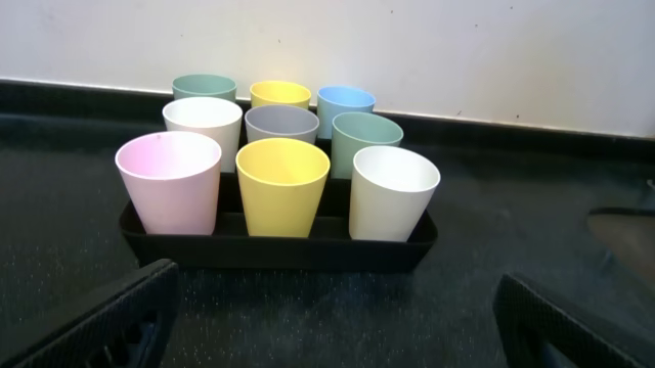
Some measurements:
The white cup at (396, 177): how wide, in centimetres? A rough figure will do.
7 cm

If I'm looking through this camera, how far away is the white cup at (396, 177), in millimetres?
317 mm

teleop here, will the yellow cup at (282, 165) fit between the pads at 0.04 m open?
no

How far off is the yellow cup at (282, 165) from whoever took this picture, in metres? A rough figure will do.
0.31 m

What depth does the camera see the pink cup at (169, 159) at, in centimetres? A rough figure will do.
29 cm

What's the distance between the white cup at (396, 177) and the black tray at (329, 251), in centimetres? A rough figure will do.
10 cm

